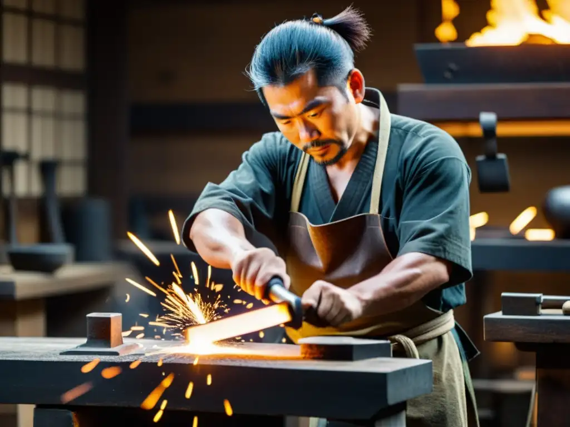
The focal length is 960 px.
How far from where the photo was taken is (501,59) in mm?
5250

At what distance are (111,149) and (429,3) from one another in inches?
111

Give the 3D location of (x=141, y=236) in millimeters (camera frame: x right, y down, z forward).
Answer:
(-1173, 189, 7848)

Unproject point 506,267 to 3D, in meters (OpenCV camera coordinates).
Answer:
(1.17, 0.29, 5.06)

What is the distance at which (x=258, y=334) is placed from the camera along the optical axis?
15.3 feet

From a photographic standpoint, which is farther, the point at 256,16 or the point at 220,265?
the point at 256,16

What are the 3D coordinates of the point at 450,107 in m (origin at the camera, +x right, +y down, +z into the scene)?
(0.89, -0.57, 5.18)

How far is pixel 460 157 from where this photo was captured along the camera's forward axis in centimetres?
315

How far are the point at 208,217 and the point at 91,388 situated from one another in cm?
83

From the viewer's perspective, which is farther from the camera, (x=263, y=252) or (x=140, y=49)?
(x=140, y=49)

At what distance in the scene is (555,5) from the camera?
5.71 metres

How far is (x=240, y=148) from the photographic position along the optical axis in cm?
781

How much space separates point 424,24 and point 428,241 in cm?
468

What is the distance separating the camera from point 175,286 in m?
3.07

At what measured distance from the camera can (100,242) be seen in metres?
7.33

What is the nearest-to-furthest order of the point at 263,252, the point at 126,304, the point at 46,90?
the point at 263,252
the point at 126,304
the point at 46,90

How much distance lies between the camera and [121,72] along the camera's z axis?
7910 millimetres

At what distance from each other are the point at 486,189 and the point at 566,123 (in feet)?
2.48

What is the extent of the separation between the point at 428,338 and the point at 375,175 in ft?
1.88

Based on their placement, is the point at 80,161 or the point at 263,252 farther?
the point at 80,161

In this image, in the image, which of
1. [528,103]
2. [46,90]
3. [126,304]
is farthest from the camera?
[46,90]

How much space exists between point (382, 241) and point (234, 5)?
508cm

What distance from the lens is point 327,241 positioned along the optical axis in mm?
3299
